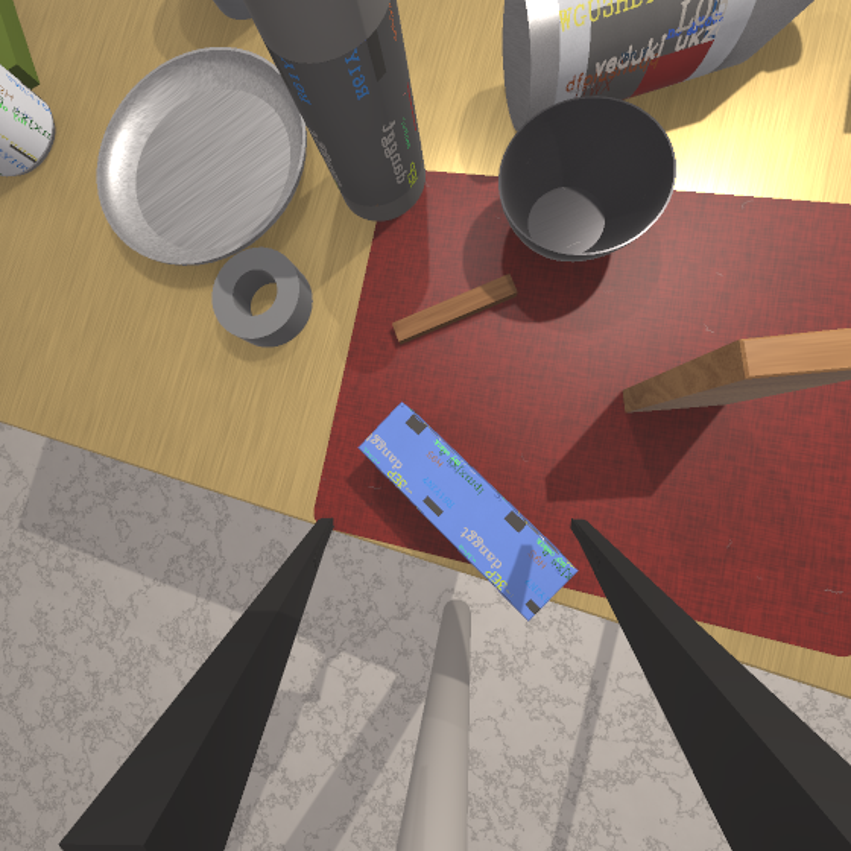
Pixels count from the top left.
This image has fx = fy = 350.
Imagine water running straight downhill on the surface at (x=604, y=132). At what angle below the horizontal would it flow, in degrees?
64
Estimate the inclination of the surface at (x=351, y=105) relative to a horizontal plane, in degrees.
90
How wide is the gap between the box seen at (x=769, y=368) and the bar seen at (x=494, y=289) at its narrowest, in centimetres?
9
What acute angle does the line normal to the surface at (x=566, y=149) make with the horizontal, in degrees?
31
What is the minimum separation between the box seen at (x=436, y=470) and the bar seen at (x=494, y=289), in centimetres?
5
